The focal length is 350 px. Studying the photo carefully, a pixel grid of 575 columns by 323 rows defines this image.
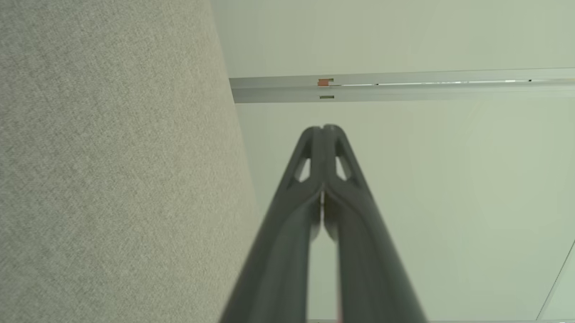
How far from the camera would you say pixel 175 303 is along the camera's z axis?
1.058ft

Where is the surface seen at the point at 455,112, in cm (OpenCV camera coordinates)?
(38.5, -11.2, 76.1)

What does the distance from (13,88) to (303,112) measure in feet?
2.30

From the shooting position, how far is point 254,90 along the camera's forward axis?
2.674ft

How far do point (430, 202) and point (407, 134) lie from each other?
235mm

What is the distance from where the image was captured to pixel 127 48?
0.24 meters

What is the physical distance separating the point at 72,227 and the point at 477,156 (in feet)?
2.80

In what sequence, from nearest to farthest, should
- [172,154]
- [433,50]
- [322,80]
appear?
[172,154] < [433,50] < [322,80]

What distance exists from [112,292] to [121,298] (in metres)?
0.01

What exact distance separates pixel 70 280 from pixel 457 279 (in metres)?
1.16

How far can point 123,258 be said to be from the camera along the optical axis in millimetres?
252

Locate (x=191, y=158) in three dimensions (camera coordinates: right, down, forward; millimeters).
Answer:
(-92, -4, 342)

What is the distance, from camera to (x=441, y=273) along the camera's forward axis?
110.9 centimetres

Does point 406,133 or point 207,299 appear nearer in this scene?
point 207,299

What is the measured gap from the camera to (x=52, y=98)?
0.18 metres

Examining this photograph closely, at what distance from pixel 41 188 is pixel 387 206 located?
0.90m

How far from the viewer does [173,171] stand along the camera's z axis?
1.013 ft

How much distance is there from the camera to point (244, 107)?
85.2 cm

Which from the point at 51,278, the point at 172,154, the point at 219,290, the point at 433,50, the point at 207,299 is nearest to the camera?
the point at 51,278

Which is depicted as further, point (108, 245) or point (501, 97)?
point (501, 97)

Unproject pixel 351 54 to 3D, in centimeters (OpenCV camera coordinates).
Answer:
(13.8, -23.1, 71.8)

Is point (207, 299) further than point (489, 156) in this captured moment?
No

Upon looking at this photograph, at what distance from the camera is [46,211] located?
0.620 feet
